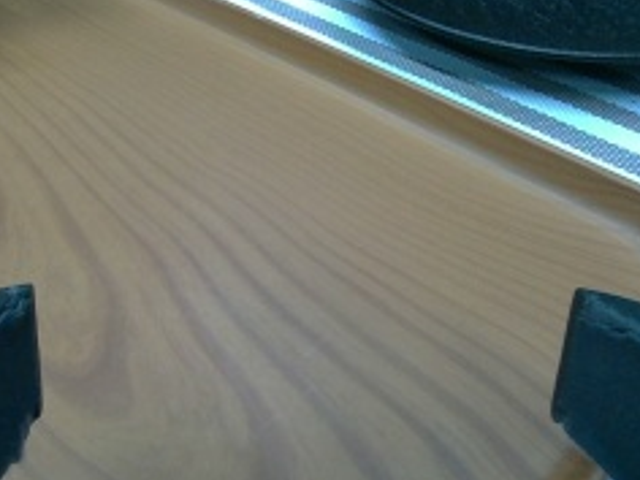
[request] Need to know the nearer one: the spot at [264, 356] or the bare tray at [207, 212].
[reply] the spot at [264, 356]
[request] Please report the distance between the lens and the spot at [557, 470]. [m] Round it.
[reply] roughly 0.13 meters
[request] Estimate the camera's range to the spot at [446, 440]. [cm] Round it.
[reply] roughly 14 centimeters
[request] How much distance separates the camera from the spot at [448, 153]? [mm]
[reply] roughly 210 millimeters
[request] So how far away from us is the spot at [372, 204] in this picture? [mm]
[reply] roughly 192 millimeters
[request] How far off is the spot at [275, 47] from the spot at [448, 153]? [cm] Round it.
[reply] roughly 9 centimeters
